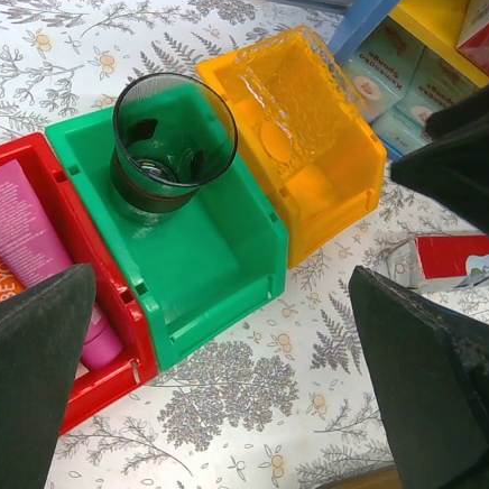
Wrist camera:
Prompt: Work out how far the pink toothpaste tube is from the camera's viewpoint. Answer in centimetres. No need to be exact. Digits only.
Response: 28

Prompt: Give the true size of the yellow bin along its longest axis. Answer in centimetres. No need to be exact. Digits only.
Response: 18

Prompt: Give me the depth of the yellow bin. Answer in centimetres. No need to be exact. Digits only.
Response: 34

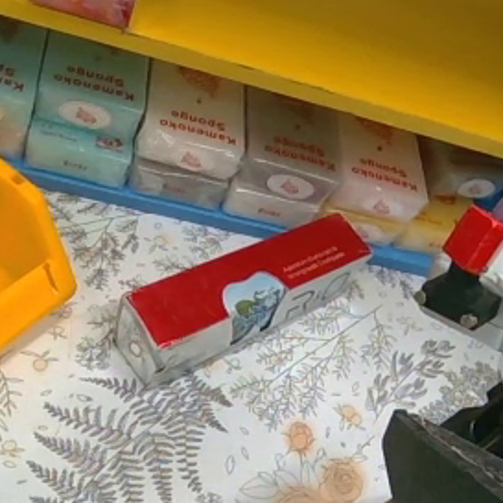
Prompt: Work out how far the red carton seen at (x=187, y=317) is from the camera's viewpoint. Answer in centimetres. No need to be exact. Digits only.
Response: 44

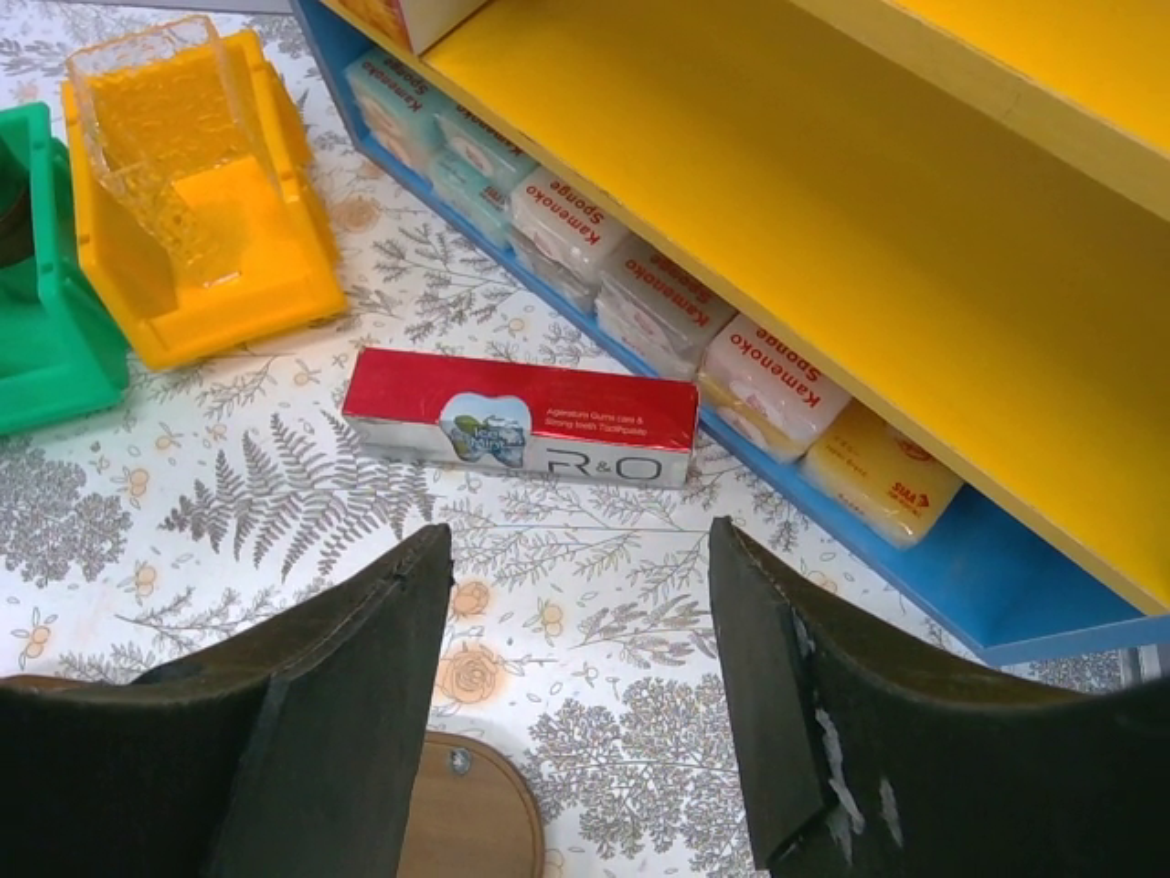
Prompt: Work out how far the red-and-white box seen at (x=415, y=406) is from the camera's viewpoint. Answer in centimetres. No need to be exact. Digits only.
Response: 38

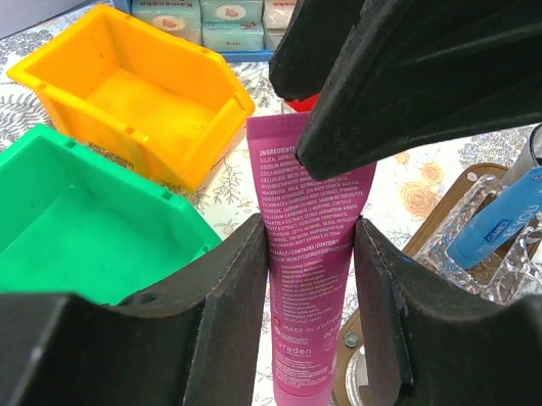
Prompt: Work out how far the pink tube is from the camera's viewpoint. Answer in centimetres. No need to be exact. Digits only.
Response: 13

